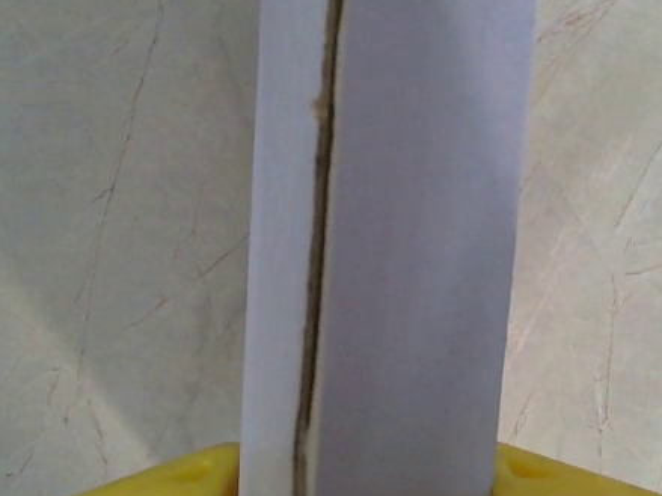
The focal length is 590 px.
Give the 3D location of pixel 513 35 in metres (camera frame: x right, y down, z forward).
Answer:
(0.021, -0.024, 0.067)

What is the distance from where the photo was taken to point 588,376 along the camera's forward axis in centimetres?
21.1

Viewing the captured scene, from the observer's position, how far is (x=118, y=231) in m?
0.193

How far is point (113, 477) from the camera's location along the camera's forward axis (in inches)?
7.71

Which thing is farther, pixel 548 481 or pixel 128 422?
pixel 128 422

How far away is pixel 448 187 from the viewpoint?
0.066 m

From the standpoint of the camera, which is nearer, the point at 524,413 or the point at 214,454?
the point at 214,454

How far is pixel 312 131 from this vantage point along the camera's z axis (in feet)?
0.208

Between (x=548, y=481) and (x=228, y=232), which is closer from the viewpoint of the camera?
(x=548, y=481)

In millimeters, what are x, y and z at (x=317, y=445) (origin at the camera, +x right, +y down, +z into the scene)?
(-1, 21, 64)

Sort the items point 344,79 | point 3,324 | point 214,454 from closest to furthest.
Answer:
1. point 344,79
2. point 214,454
3. point 3,324

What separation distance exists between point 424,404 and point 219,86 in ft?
0.502

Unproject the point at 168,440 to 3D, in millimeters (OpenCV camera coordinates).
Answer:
(-54, 64, 197)

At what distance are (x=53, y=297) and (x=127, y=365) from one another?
32mm

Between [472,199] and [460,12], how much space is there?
21 mm

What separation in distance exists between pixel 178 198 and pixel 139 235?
18mm

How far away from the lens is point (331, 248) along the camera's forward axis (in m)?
0.063

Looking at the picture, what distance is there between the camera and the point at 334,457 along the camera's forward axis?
0.211ft

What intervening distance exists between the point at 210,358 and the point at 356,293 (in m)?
0.144

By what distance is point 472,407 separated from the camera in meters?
0.069

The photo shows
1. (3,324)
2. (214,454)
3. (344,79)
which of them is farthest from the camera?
(3,324)

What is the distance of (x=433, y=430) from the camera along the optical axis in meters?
0.067
